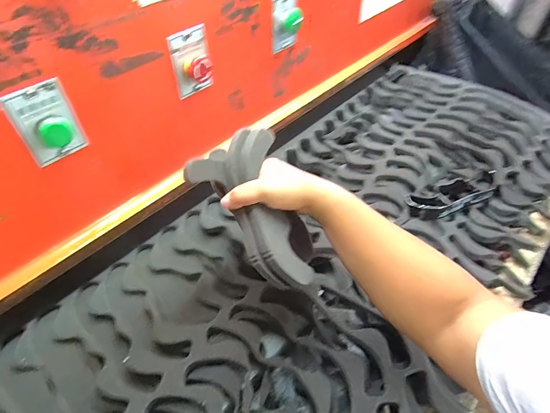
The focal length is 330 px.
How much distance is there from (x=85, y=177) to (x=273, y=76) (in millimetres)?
383

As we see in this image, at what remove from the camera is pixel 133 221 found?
52.1 centimetres

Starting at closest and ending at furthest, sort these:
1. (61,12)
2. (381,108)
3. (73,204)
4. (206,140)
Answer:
(61,12) < (73,204) < (206,140) < (381,108)

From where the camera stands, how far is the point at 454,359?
0.34 meters

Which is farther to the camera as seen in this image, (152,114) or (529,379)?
(152,114)

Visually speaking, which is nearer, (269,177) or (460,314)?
(460,314)

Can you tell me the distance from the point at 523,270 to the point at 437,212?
0.16 meters

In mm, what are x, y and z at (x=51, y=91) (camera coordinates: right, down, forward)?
(-248, -127, 356)

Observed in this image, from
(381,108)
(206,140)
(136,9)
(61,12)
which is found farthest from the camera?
(381,108)

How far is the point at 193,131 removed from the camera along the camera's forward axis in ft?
1.81

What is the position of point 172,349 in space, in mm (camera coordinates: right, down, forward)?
(-137, 190, 440)

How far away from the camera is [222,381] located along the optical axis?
1.407 ft

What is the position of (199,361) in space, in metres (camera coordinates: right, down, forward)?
(-0.101, 0.204, 0.436)

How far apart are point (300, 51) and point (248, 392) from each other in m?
0.60

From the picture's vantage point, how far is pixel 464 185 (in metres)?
0.69

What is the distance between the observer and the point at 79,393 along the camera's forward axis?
1.327 ft

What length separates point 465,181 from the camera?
26.73 inches

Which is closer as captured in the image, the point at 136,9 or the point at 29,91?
the point at 29,91

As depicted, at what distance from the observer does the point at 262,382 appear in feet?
1.45

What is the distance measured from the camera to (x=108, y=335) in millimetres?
454

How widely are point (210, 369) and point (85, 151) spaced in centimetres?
34.7

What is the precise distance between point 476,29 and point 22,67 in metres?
1.04

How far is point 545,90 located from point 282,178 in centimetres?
96.2
